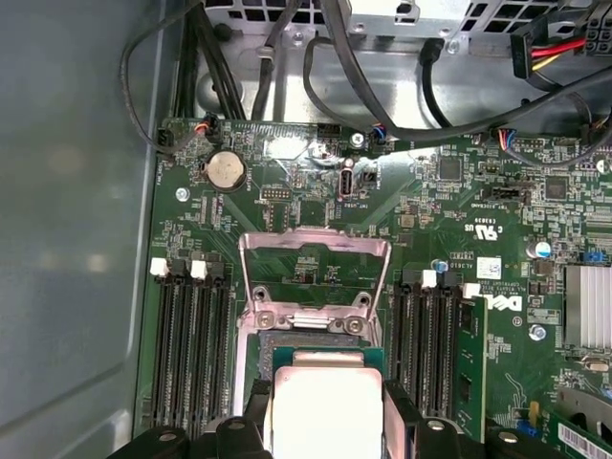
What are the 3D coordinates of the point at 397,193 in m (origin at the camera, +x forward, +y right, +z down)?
(0.207, 0.050, -0.022)

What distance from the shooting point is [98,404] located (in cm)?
17.1

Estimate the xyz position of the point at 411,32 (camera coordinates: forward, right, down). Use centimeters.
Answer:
(13.9, 3.9, -7.5)

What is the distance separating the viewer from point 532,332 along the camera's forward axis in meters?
0.199

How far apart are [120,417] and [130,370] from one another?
0.92 inches

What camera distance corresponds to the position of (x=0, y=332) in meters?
0.113

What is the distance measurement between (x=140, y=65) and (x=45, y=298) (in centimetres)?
12.2

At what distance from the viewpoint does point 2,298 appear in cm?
11.2

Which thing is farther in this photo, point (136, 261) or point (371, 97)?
point (136, 261)

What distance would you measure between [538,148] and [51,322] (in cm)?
24.6

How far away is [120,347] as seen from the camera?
18.8 cm

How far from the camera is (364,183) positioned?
203 millimetres

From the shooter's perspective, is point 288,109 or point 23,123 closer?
point 23,123

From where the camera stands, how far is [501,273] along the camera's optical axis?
0.203 m

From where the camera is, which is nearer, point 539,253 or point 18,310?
point 18,310

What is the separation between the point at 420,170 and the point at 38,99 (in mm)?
173

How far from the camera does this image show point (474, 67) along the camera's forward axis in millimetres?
226

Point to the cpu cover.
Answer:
(316, 240)
